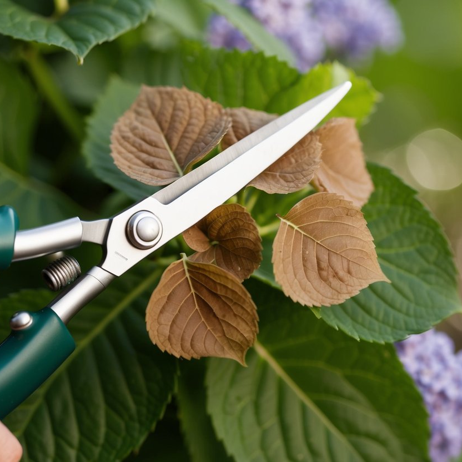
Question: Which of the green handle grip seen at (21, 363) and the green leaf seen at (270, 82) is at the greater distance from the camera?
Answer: green leaf

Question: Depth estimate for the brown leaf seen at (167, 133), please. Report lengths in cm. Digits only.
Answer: 34.3

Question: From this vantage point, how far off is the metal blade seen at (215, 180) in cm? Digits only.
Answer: 33.4

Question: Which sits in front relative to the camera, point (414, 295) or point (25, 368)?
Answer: point (25, 368)

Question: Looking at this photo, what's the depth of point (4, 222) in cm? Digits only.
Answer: 29.6

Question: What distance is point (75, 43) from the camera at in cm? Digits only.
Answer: 35.1

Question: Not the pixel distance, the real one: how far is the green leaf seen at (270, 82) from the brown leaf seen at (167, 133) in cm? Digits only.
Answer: 6.8

